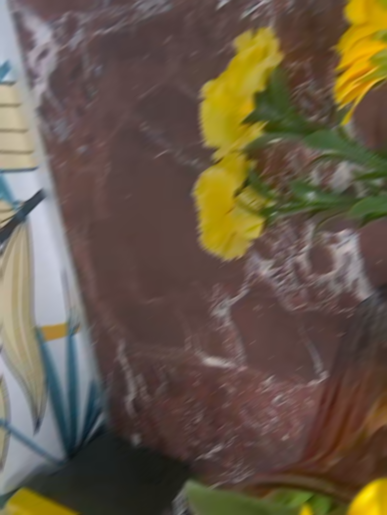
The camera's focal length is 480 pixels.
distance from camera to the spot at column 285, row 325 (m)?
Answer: 0.422 metres
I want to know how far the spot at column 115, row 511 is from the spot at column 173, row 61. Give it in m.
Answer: 0.438 metres
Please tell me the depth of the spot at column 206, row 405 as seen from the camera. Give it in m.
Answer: 0.512 metres
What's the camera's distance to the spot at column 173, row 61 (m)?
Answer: 0.389 metres
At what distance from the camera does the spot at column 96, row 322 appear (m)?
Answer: 0.547 metres
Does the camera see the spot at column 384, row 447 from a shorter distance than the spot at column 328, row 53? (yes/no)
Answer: yes
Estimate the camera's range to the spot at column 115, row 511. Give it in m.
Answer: 0.497 metres
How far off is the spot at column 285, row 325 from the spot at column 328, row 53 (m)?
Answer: 0.199 metres
